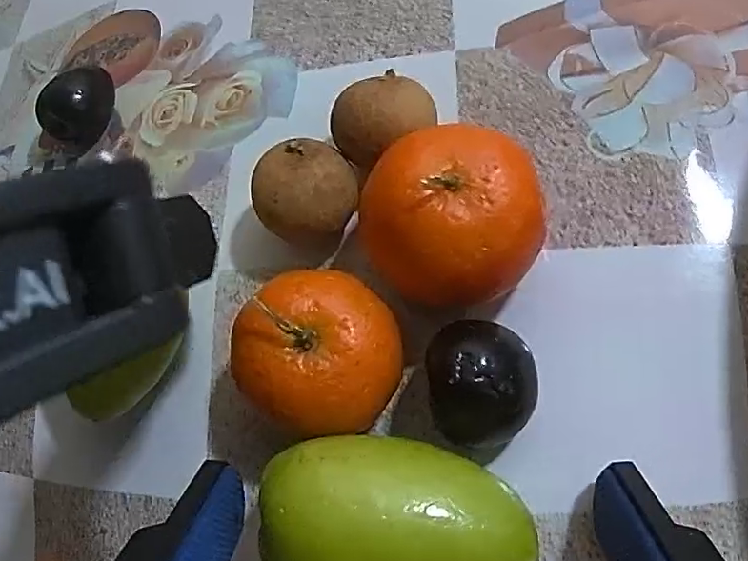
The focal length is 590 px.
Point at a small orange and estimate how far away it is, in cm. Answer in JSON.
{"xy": [313, 344], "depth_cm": 11.2}
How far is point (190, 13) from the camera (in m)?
0.177
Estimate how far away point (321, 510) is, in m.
0.098
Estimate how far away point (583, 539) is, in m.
0.119
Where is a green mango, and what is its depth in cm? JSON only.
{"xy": [371, 525], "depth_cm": 9.6}
